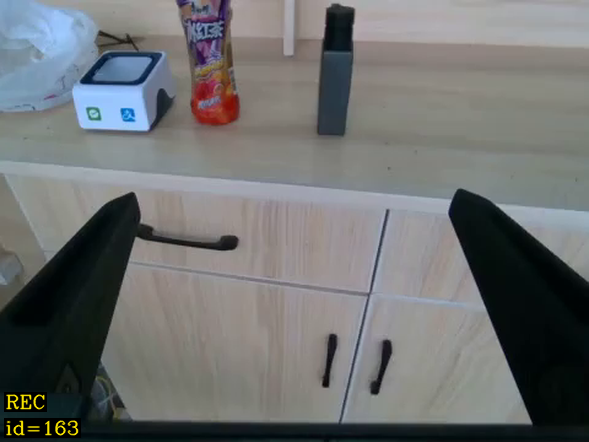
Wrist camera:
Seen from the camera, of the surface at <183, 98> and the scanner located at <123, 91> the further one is the surface at <183, 98>.
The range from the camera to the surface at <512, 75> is 599 mm.
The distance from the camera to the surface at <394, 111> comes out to 532 mm.
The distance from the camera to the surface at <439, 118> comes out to 516 mm.
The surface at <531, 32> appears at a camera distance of 672 mm.
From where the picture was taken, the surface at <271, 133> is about 496 mm away.
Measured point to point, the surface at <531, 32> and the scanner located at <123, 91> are 639 mm apart.
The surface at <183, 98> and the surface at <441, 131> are 350 mm apart.
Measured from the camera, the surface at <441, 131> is 491 mm away.
